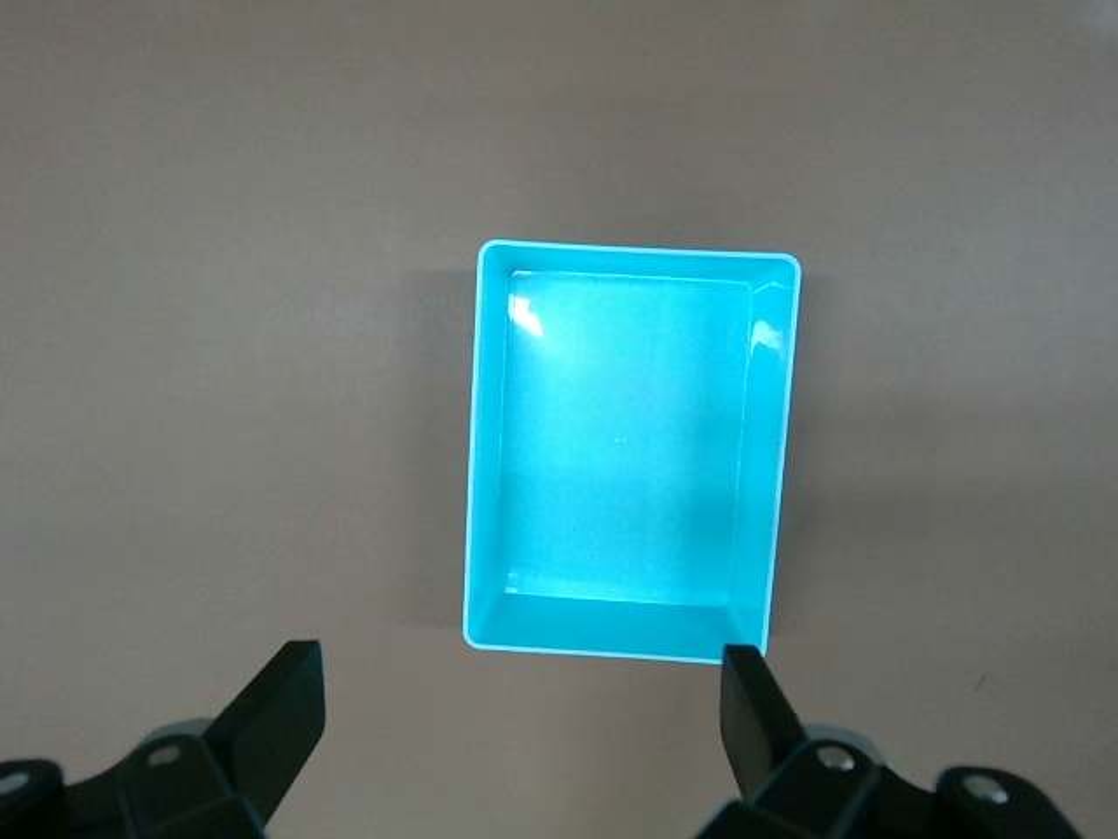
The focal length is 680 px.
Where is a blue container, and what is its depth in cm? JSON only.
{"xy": [634, 366], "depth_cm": 61.4}
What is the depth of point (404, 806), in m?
0.670
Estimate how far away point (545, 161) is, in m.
0.599
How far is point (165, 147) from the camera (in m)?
0.608
